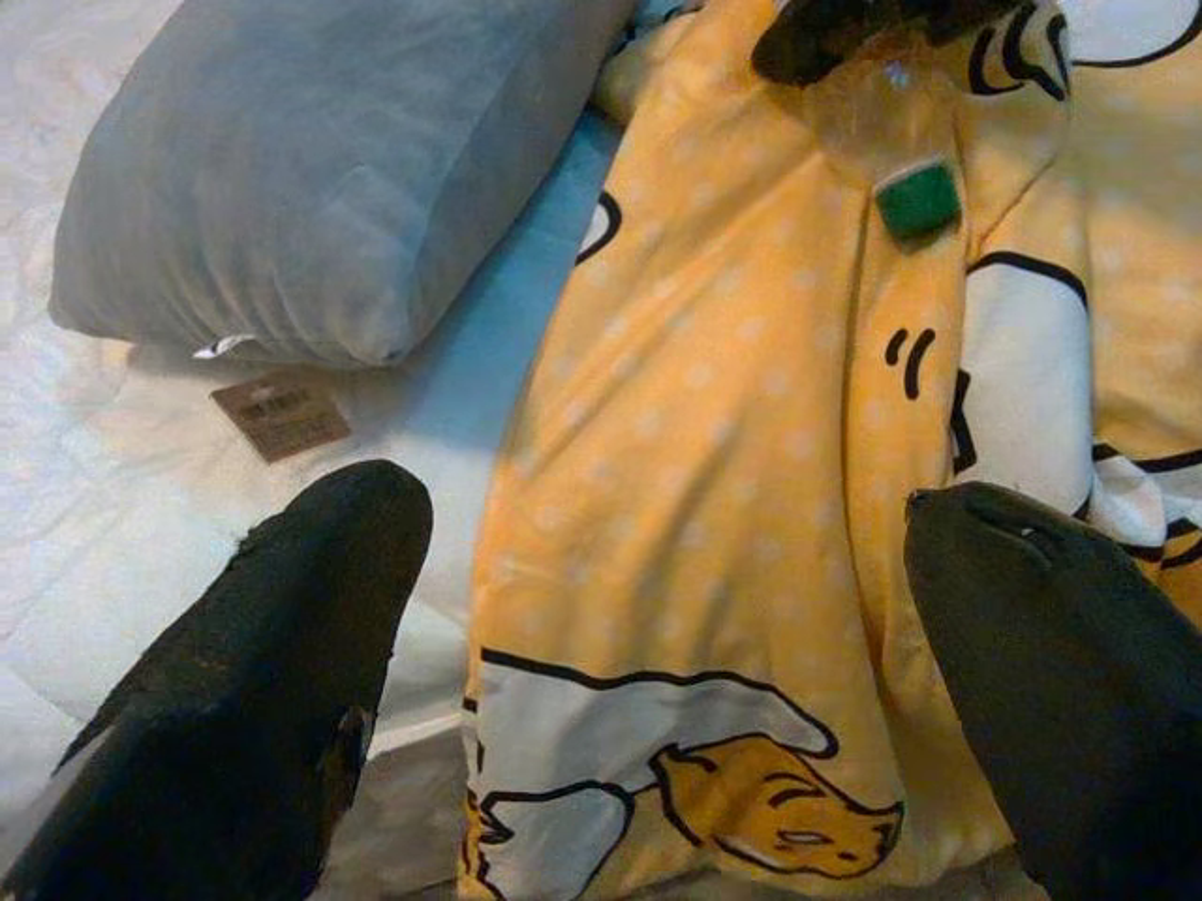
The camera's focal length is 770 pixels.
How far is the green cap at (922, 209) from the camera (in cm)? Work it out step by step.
Real size ≈ 2.9 cm
Edges: (906, 168), (934, 238)
Size in pixels = sqrt((934 - 906)^2 + (238 - 168)^2) = 75 px
Depth = focal length * real size / size in pixels = 770 * 2.9 / 75 = 29.8 cm
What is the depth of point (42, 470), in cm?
42.8
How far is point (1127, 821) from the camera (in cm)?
6.3
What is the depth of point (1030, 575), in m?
0.08
